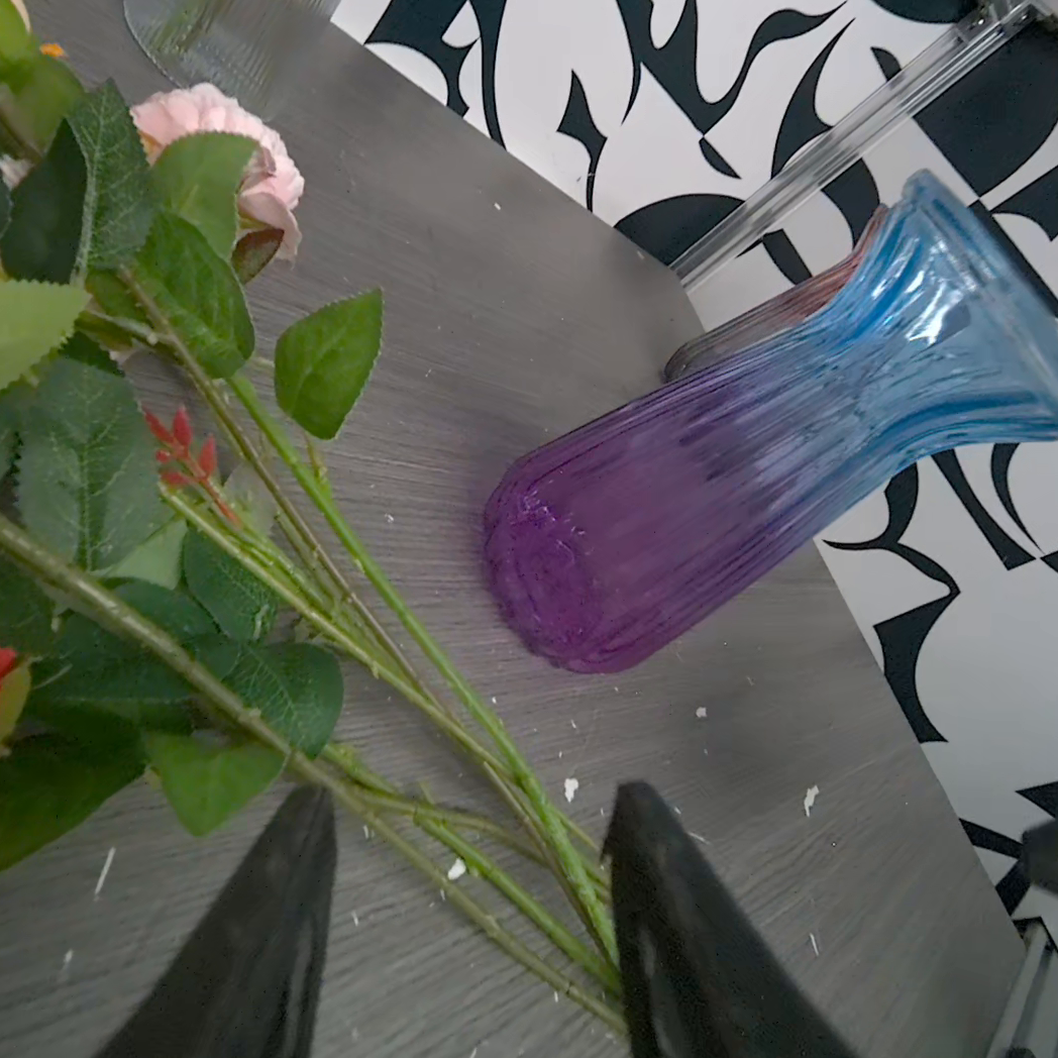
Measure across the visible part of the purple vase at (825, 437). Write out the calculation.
Actual size ≈ 21.5 cm
Endpoints: (531, 648), (1031, 290)
Size in pixels = √((1031 - 531)² + (648 - 290)²) = 615 px
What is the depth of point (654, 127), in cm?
74.2
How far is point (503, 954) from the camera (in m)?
0.23
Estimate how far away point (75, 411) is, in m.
0.17
